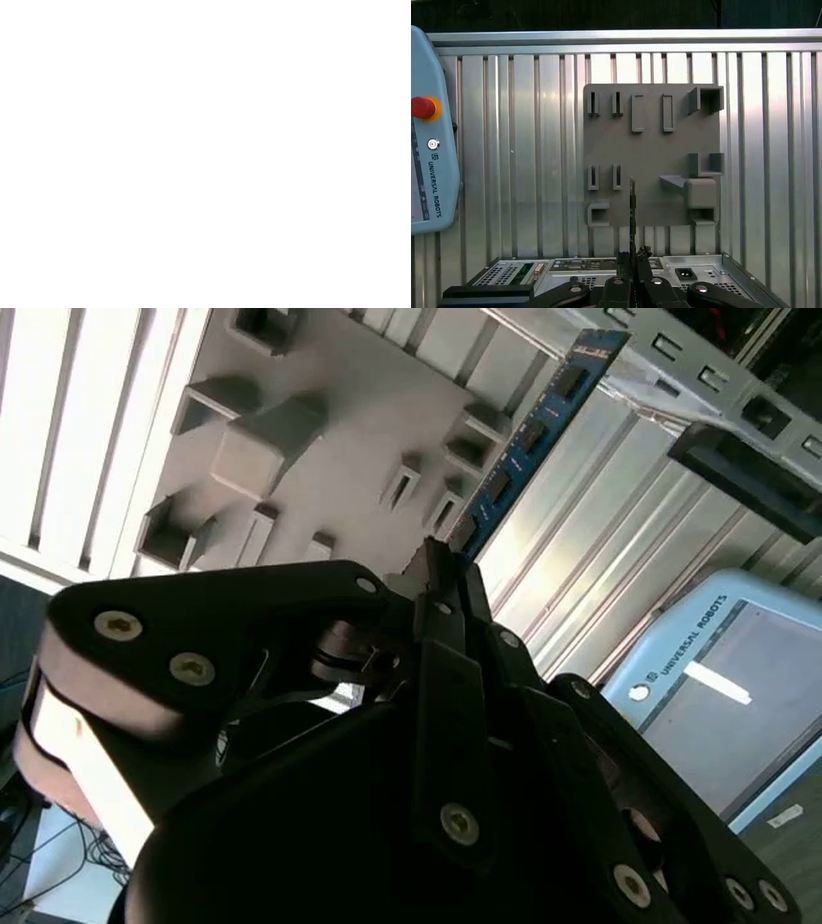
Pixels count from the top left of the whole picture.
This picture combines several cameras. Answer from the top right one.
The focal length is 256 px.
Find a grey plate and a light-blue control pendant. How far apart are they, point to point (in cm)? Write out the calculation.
Grey plate: pixel (655, 154), depth ≈ 38.7 cm
Light-blue control pendant: pixel (427, 161), depth ≈ 35.2 cm
Difference across the image ≈ 32.4 cm
Depth difference = 38.7 − 35.2 = 3.5 cm
Total distance = √(difference across the image² + depth difference²) = √(32.4² + 3.5²) = 32.6 cm
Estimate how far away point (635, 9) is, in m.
1.174
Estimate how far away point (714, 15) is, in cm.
118.9
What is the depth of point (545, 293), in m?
0.101
